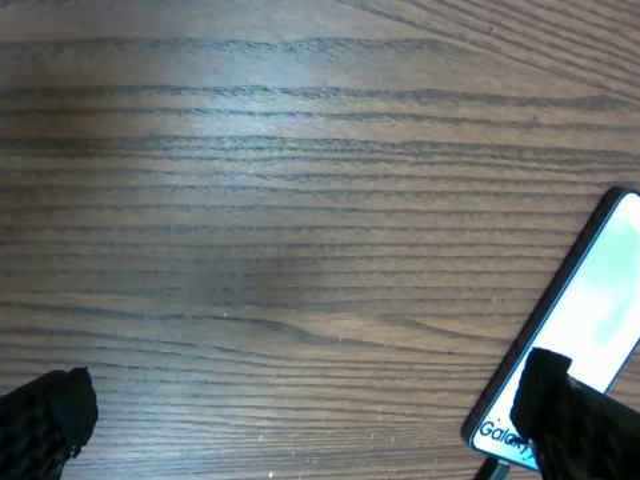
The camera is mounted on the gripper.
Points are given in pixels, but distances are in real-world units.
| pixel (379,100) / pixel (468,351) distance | 135 millimetres |
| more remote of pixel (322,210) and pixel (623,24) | Pixel (623,24) |
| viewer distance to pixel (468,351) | 227 millimetres |
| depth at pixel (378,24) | 167 millimetres |
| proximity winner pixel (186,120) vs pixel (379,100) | Pixel (186,120) |
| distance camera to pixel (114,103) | 141 millimetres |
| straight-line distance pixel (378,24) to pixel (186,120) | 82 millimetres |
